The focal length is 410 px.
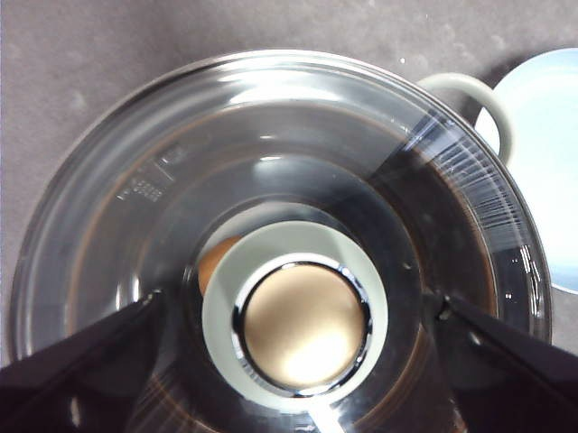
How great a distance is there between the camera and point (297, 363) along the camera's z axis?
132 mm

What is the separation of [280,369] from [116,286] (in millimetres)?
121

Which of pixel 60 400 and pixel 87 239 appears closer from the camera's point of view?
pixel 60 400

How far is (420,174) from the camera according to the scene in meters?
0.220

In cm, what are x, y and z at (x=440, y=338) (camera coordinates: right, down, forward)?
(4.3, 3.6, 12.2)

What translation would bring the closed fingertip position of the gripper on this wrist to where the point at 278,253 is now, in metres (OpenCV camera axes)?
(-0.006, -0.014, 0.008)

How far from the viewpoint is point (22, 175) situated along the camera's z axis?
0.319 metres

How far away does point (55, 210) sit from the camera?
0.614ft

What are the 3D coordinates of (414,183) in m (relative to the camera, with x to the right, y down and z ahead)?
(0.065, -0.018, 0.225)

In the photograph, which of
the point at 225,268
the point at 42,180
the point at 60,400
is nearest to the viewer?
the point at 60,400

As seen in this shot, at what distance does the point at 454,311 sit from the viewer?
11.2 cm

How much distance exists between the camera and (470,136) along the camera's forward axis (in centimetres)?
20.2

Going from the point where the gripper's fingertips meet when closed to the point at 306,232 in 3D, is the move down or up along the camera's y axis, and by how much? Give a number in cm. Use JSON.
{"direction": "up", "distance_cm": 2.1}

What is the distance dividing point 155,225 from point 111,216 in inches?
0.98

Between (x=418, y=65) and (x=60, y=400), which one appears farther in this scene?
(x=418, y=65)

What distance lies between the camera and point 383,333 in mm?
153

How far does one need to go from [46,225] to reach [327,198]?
14.5 cm

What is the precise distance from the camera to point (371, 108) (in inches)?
8.21

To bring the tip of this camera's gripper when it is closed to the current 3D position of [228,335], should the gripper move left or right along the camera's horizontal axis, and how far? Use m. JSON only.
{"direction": "left", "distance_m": 0.023}

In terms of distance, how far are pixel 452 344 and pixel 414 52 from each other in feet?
0.980

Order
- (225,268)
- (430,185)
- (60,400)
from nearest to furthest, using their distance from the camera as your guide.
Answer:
(60,400) → (225,268) → (430,185)

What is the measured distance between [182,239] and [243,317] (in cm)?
11.2

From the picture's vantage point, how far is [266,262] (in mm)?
137

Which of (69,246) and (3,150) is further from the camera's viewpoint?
(3,150)

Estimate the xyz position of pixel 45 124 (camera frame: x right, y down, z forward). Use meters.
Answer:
(-0.196, -0.073, 0.323)

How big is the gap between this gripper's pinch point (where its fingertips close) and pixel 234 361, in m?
0.031
